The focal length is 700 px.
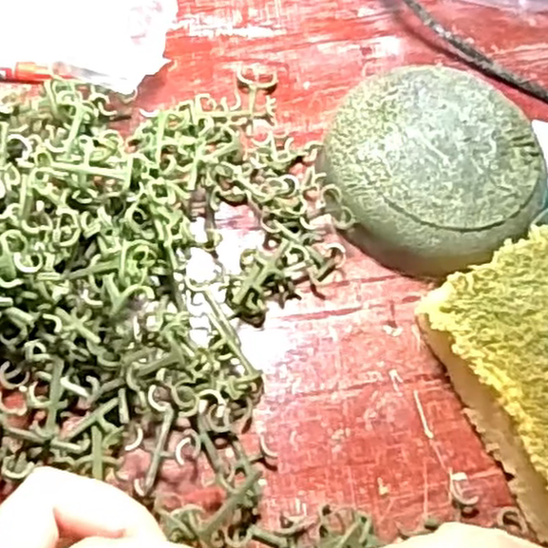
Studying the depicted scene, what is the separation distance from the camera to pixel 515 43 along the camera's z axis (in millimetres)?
409

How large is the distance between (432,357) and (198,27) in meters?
0.21

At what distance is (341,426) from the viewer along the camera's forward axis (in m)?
0.32

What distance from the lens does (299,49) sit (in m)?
0.39

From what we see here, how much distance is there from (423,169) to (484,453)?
0.411 ft

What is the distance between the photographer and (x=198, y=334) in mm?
320

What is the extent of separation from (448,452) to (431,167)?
125mm

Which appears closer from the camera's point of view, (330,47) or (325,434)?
(325,434)

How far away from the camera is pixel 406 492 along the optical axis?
1.019ft

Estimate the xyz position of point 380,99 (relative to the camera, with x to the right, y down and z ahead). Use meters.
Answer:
(0.051, -0.086, 0.338)

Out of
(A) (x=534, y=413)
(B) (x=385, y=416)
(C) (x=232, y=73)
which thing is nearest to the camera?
(A) (x=534, y=413)

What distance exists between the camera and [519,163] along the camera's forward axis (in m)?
0.34

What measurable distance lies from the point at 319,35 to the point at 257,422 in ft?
0.71

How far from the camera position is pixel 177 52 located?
37.3 centimetres

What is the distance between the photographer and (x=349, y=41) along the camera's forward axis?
39.2cm

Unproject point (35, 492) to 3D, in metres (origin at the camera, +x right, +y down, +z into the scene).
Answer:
(-0.073, 0.065, 0.218)

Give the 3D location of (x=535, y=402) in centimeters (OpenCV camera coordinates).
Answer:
(10.0, 4.7, 28.8)

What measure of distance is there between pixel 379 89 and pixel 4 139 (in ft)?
0.59

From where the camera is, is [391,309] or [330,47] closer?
[391,309]

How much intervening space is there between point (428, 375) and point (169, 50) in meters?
0.21

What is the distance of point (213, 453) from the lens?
0.985 feet

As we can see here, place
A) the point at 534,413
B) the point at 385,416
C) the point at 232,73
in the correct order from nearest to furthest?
the point at 534,413
the point at 385,416
the point at 232,73
